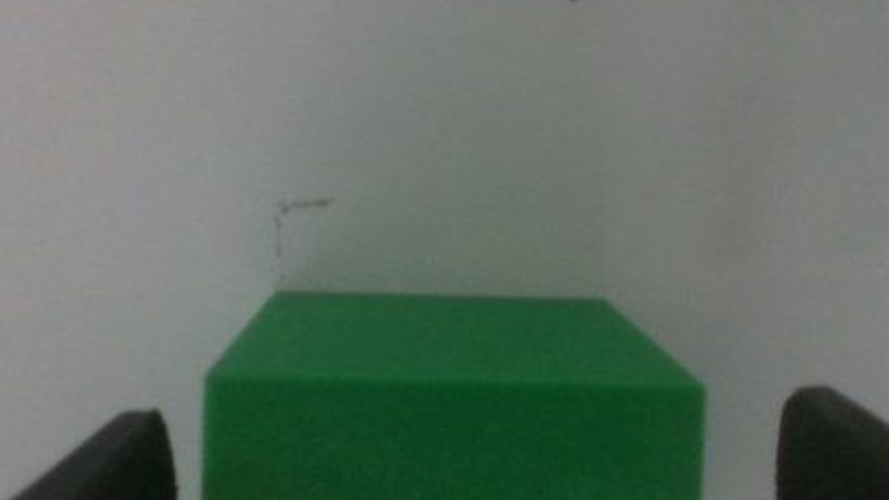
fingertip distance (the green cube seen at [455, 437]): 0.01 m.
